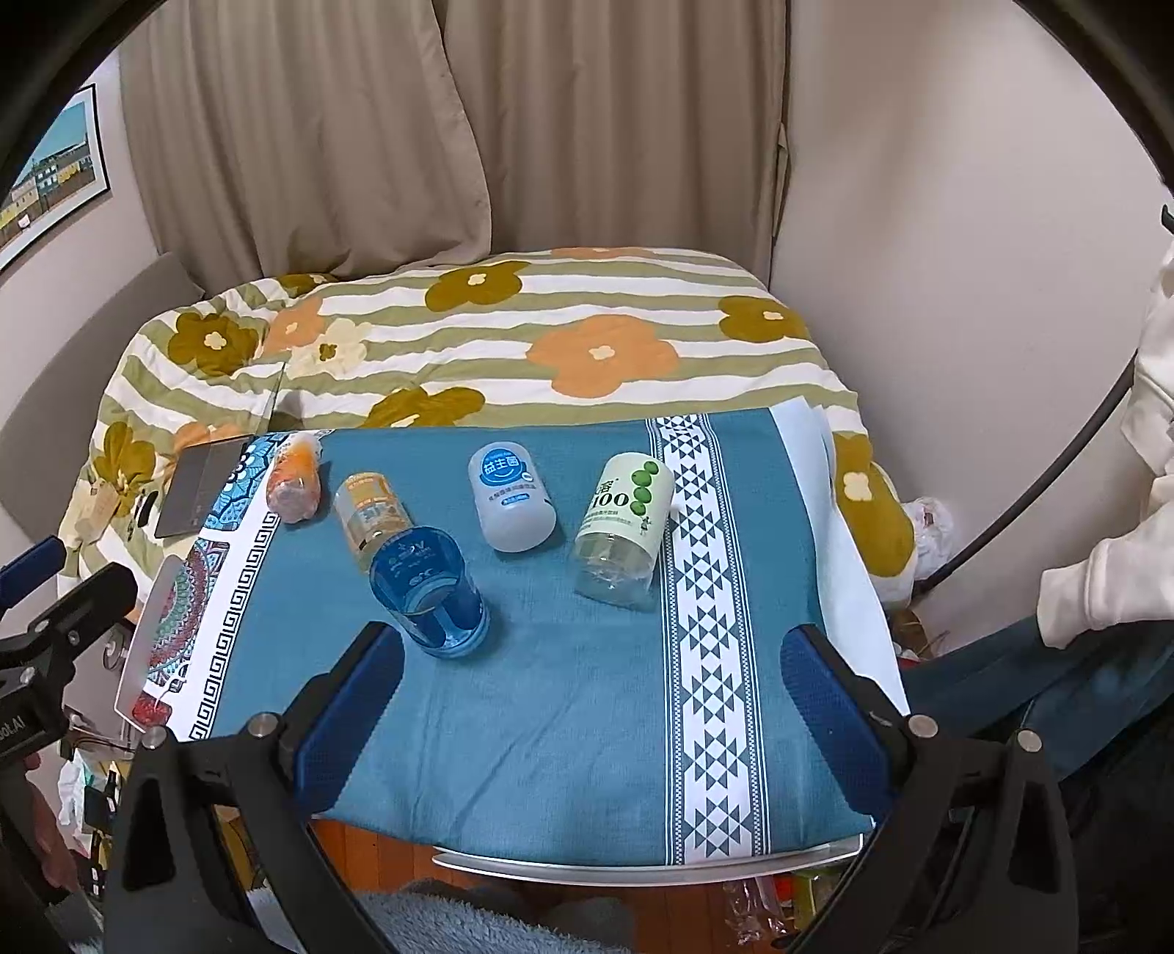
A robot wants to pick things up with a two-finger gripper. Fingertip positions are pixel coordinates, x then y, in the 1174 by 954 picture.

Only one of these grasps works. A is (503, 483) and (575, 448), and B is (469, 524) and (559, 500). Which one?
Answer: B

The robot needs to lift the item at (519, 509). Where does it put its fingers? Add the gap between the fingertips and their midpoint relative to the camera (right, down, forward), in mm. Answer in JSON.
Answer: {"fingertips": [[466, 513], [553, 484]], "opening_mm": 77, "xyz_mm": [-67, -2, 375]}

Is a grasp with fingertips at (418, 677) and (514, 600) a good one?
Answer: No

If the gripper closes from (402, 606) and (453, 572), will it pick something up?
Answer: No

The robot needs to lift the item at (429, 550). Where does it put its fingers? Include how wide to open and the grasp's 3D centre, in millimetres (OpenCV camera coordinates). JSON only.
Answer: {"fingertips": [[378, 625], [478, 553]], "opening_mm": 88, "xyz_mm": [-111, 61, 293]}

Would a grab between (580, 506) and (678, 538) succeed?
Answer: Yes

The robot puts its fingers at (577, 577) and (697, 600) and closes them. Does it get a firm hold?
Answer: No

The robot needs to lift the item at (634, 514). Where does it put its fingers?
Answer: [[577, 514], [677, 538]]

